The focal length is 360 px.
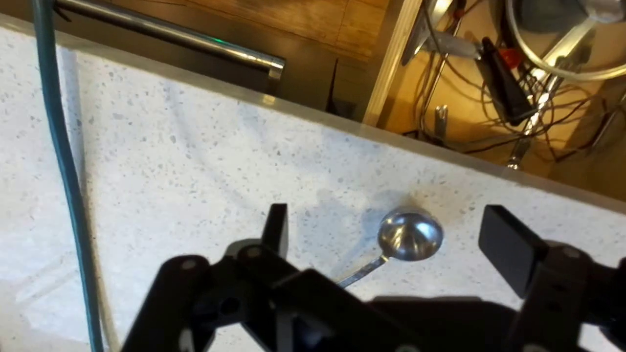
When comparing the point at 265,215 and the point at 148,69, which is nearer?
the point at 148,69

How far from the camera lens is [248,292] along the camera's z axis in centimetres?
11.2

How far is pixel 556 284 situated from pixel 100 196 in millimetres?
275

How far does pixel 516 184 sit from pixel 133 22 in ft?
0.995

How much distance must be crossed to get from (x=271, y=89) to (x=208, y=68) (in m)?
0.053

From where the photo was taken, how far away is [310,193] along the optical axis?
0.808ft

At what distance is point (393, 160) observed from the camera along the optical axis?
0.232 meters

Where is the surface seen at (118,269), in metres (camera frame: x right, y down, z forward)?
(-0.157, 0.074, 0.286)

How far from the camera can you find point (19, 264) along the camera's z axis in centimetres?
29.1

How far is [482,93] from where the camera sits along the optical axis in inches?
14.05

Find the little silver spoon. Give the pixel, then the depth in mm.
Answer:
(410, 236), 236 mm

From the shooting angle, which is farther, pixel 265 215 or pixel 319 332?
pixel 265 215

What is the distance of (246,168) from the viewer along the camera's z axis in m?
0.242

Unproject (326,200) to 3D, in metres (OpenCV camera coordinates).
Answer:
(0.007, 0.016, 0.247)

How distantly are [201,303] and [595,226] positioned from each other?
10.26 inches

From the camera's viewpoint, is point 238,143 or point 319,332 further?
point 238,143

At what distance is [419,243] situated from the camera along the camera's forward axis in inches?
9.27

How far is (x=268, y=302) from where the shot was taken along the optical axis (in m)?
0.100
